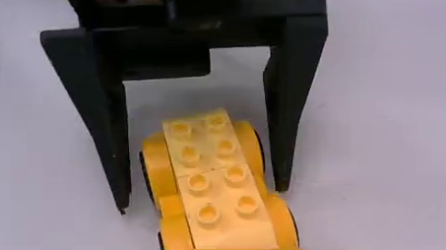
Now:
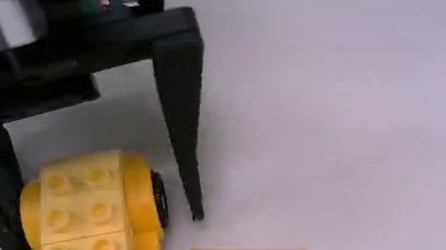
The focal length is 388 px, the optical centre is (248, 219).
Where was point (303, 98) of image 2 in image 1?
[418, 139]
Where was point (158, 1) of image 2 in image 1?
moved
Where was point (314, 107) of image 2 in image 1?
[427, 148]
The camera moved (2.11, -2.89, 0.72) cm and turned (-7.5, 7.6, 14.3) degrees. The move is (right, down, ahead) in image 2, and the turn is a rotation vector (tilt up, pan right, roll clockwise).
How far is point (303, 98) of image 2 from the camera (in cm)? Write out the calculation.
Same point in image 1: (418, 139)
Lens distortion: small
Without the rotation = (418, 139) rotated by (7.5, -7.6, -14.3) degrees = (335, 56)
Shift in y = 56 - 98 = -42 px
Pixels from centre = 56 - 219 = -163 px
Depth = (focal length * move down - pixels from centre * move ahead) / shift = (388 * (-2.89) - (-163) * 0.72) / (-42) = (-1121.32 - (-117.36)) / (-42) = -1003.96 / (-42) = 23.9 cm
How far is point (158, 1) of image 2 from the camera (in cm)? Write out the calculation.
Same point in image 1: it moved, so can't triangulate
Depth by eye: about 14.5 cm
